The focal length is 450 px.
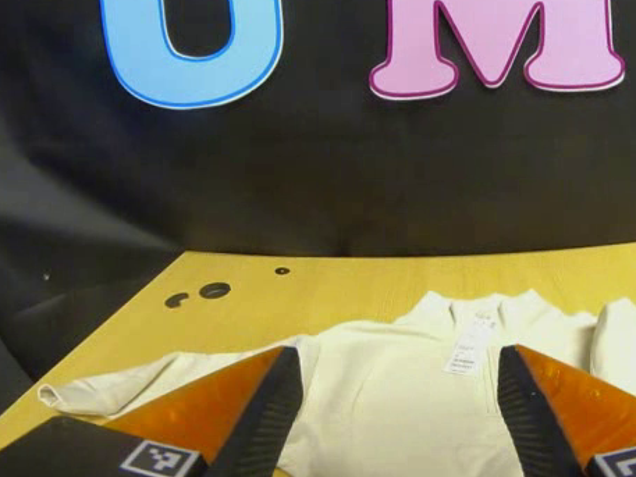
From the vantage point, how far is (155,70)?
59.7cm

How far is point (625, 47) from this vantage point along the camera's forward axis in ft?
1.474

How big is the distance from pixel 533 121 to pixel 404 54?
21.6 cm

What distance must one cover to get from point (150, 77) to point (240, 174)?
0.226 m

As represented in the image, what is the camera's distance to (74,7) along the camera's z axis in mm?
557

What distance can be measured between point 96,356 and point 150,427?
0.594 meters

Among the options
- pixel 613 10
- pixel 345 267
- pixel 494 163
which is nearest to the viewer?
pixel 613 10

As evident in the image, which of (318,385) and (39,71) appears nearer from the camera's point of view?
(318,385)

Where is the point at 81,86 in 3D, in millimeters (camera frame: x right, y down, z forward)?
(-418, -262, 646)

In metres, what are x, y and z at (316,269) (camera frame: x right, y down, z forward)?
(-0.004, 0.061, 0.777)

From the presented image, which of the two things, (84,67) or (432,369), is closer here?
(432,369)

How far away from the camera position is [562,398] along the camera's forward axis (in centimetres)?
11.2

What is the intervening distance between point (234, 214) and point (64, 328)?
51.2 cm

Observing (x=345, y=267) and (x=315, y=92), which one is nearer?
(x=315, y=92)

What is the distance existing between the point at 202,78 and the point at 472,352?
55.9 cm

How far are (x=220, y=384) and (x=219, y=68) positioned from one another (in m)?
0.557

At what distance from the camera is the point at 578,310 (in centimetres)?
53.8

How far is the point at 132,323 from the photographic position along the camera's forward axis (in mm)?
684

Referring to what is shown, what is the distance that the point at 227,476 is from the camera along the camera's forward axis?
3.55 inches

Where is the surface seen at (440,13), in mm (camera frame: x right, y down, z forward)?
(149, -325, 484)

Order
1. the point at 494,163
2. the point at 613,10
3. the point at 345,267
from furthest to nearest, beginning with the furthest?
the point at 345,267 → the point at 494,163 → the point at 613,10

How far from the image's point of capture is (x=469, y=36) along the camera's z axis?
1.616 feet

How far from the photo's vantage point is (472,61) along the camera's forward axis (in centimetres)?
51.4
